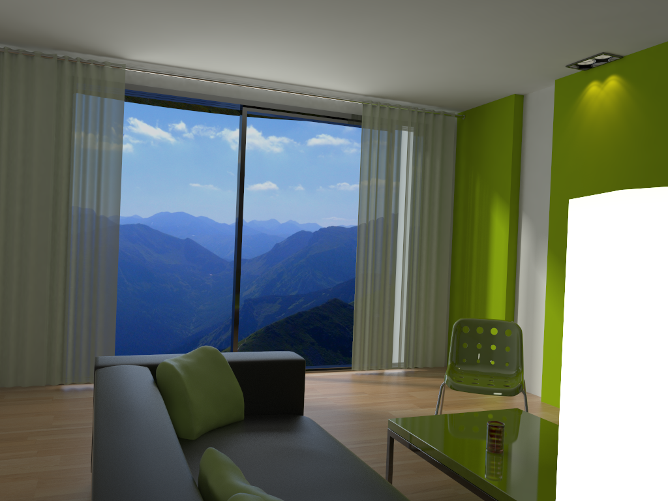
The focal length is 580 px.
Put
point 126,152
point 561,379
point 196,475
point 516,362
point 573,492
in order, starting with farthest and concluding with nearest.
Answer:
point 126,152 > point 516,362 > point 196,475 > point 561,379 > point 573,492

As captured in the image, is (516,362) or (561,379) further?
(516,362)

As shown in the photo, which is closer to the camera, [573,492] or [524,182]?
[573,492]

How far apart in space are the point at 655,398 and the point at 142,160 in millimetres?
11187

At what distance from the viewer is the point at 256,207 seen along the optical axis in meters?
11.5

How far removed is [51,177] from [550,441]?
3.93m

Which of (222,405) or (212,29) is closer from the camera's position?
(222,405)

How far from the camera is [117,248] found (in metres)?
4.66

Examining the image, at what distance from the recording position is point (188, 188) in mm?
11072

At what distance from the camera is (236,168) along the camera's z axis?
37.3 feet

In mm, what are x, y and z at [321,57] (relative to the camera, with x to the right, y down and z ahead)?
(-92, -1469, 4393)

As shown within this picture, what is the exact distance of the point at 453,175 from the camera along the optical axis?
6015 mm

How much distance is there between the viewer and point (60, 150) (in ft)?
14.8

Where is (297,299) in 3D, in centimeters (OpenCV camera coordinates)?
(-74, 99, 1158)

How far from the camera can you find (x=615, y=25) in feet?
11.7

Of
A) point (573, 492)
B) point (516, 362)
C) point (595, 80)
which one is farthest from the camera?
point (595, 80)

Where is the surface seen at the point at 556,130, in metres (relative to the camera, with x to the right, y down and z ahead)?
(1.80, -0.98, 4.70)

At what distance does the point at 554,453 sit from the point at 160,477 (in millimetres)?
1798

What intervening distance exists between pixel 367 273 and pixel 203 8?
9.37 feet

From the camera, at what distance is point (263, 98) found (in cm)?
524

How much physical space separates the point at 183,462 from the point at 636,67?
13.0ft

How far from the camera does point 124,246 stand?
1061 cm

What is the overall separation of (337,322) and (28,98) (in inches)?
314
